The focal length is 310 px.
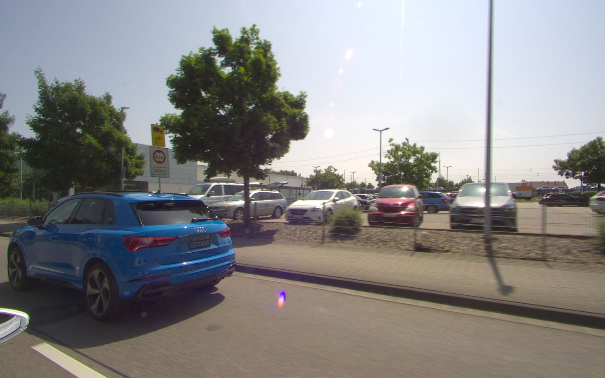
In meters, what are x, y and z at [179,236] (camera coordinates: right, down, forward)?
(-1.36, 0.44, 3.42)

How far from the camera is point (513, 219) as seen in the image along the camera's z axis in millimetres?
6473

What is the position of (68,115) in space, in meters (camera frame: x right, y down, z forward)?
(-13.27, -4.30, 17.51)

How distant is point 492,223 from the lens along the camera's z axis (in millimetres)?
7636

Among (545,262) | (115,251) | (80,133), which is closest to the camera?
(115,251)

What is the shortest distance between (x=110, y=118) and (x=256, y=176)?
35.8 feet

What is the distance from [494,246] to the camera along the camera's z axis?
7.26 metres

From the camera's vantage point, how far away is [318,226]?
1079 centimetres

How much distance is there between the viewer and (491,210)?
7574mm

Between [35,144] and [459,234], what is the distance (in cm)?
2110

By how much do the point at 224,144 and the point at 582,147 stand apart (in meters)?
43.6

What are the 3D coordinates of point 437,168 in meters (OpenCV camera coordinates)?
(12.72, -2.38, 29.25)

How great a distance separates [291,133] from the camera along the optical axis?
36.6 feet

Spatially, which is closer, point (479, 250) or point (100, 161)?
point (479, 250)

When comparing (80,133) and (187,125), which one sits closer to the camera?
(187,125)

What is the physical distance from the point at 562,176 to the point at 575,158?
8.49 ft

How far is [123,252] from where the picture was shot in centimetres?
354

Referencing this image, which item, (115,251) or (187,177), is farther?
(187,177)

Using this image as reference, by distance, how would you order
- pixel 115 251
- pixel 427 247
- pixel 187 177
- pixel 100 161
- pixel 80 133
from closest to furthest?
pixel 115 251, pixel 427 247, pixel 100 161, pixel 80 133, pixel 187 177

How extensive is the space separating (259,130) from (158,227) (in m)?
7.18

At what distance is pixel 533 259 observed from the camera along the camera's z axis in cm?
634

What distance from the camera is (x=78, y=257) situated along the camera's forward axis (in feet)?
13.5

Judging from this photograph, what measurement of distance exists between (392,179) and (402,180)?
1.14 meters
